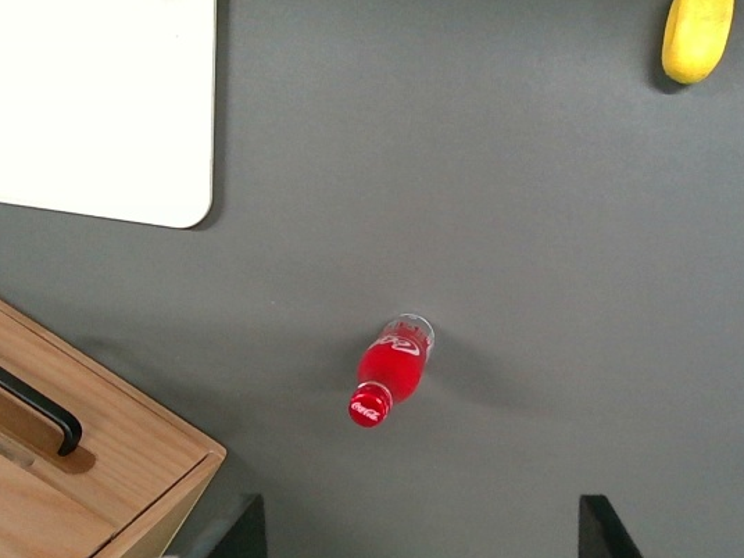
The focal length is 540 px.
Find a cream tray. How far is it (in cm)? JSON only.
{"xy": [97, 100], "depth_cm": 52.1}
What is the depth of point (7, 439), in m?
0.44
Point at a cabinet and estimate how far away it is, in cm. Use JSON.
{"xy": [97, 475], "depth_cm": 46.4}
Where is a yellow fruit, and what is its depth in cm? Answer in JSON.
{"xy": [698, 35], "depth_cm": 42.5}
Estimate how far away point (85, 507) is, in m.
0.43
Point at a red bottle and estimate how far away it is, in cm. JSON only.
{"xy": [387, 372], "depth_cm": 41.6}
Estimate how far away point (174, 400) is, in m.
0.60
